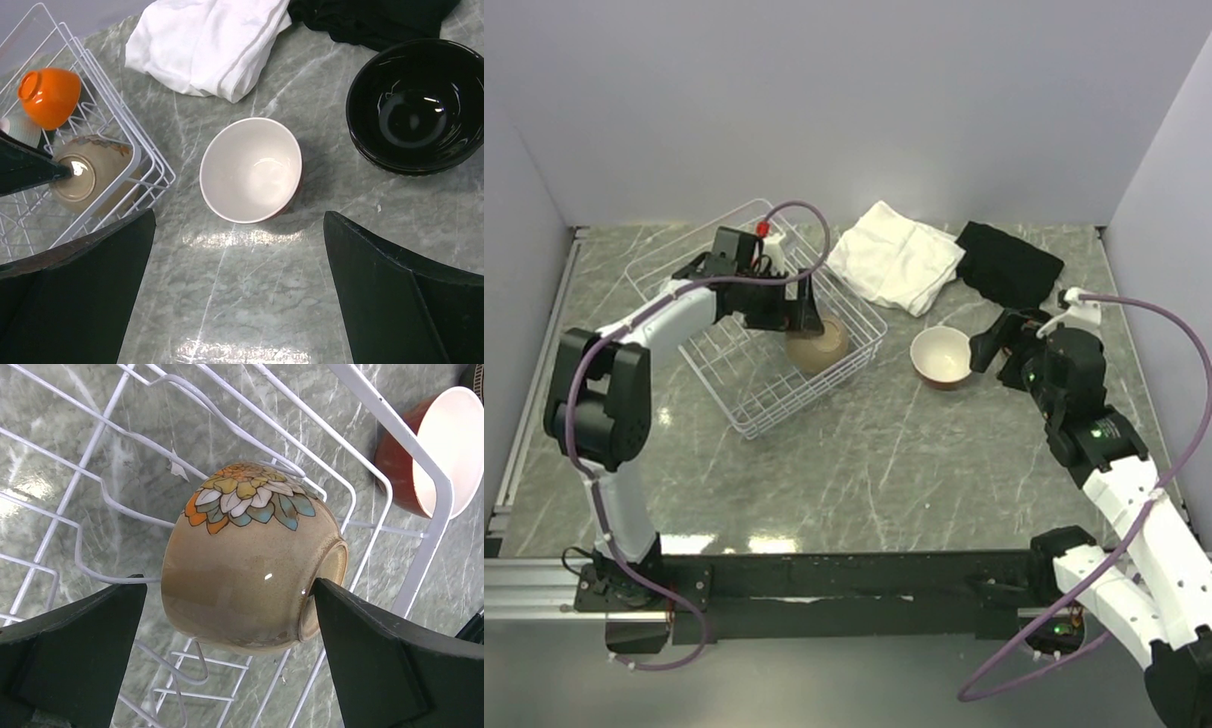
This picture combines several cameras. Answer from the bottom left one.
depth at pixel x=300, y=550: 5.2 in
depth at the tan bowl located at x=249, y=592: 5.1 in
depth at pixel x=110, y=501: 7.6 in
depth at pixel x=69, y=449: 7.0 in
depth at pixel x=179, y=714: 10.0 in
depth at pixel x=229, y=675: 10.6 in
